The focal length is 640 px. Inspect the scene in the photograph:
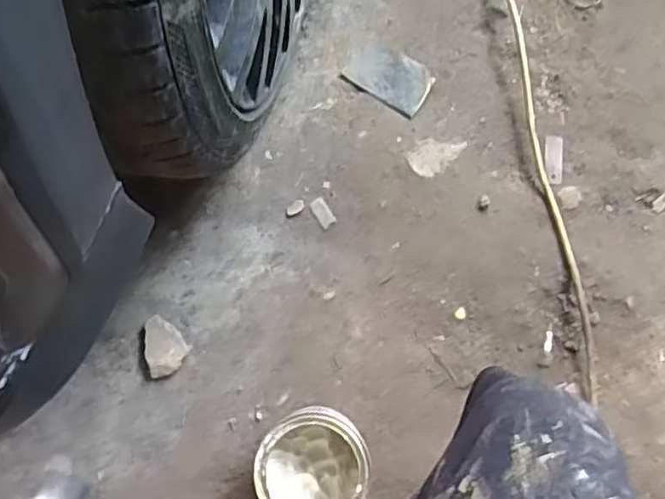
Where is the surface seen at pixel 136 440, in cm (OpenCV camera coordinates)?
(-22.1, 21.5, 71.5)

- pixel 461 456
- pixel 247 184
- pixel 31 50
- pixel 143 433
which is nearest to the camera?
pixel 31 50

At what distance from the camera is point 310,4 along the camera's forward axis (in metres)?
0.847

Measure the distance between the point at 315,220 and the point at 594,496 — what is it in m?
0.444

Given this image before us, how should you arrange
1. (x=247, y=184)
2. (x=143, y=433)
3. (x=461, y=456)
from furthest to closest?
1. (x=247, y=184)
2. (x=143, y=433)
3. (x=461, y=456)

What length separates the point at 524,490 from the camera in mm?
461

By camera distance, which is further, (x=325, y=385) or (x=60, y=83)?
(x=325, y=385)

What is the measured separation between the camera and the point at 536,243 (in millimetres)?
796

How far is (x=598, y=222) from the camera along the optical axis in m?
0.800

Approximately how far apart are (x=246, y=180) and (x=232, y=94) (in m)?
0.263

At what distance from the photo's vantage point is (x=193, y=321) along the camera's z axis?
2.465 ft

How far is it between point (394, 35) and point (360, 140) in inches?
6.29

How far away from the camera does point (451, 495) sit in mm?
488

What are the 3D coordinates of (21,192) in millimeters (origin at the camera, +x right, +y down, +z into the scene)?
(-158, -29, 322)

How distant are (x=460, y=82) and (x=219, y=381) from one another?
488mm

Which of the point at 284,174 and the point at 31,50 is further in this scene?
the point at 284,174

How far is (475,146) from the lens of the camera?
82.9 centimetres

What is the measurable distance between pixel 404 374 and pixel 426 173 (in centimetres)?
25.1

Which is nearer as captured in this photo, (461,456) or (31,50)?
(31,50)

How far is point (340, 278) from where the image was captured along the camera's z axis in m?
0.769

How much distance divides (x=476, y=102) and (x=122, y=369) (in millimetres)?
550

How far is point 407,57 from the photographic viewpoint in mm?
830

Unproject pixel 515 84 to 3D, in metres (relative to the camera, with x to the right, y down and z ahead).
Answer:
(0.241, -0.217, 0.849)
